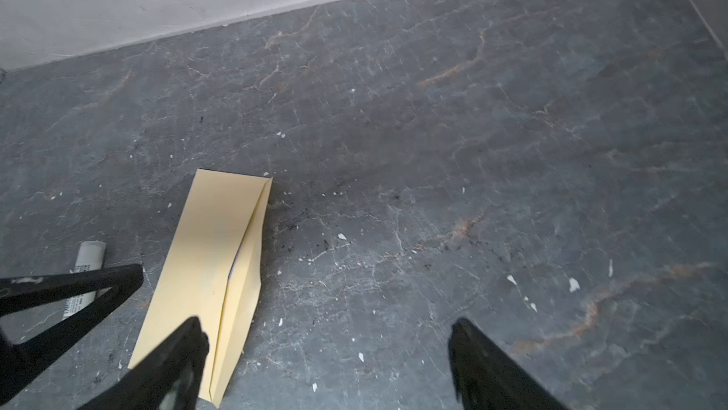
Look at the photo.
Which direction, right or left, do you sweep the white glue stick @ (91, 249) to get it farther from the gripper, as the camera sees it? Left
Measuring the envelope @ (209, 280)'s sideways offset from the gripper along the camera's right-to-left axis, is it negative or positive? Positive
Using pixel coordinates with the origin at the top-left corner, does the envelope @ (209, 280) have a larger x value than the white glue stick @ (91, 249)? Yes
